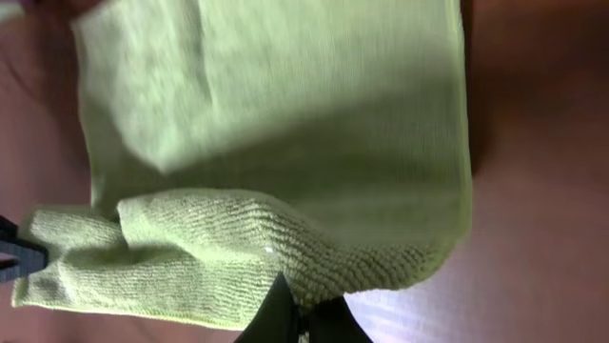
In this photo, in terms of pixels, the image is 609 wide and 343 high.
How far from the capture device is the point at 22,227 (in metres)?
0.212

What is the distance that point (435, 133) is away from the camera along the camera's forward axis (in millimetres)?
145

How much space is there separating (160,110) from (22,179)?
264 millimetres

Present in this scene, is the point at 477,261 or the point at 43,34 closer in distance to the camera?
the point at 477,261

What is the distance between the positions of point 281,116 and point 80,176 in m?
0.239

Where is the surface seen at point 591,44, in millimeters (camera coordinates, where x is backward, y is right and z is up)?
(-118, 111, 48)

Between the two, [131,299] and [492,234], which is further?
[131,299]

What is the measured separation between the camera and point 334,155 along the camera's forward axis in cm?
17.1

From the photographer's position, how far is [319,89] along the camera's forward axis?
16.9 cm

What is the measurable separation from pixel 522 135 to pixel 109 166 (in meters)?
0.293

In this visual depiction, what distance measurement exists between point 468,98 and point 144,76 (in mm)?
220

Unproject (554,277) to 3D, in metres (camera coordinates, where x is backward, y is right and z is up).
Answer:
(-0.134, 0.111, -0.047)

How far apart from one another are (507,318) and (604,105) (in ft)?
0.330

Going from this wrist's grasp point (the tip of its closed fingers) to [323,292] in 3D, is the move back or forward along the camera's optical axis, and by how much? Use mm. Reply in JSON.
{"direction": "back", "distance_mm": 25}

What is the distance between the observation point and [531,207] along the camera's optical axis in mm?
134

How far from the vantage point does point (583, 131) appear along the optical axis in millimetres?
122

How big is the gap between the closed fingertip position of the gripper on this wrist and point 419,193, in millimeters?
85

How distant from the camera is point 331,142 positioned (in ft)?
0.559

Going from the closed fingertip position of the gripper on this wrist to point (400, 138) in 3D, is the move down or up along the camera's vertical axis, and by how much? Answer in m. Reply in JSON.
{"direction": "up", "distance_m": 0.051}

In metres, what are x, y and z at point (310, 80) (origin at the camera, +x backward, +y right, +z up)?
(-0.171, 0.005, 0.050)

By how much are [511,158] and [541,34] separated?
51mm

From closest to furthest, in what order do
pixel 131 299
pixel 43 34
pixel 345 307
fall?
pixel 345 307, pixel 131 299, pixel 43 34

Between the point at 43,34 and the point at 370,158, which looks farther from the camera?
the point at 43,34

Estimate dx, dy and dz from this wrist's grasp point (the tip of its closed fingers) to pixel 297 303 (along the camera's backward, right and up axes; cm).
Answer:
(2.7, -0.1, 0.6)

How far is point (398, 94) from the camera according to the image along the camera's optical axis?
0.496ft

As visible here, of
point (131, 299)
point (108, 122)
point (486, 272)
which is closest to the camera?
point (486, 272)

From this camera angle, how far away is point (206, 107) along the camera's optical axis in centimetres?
20.8
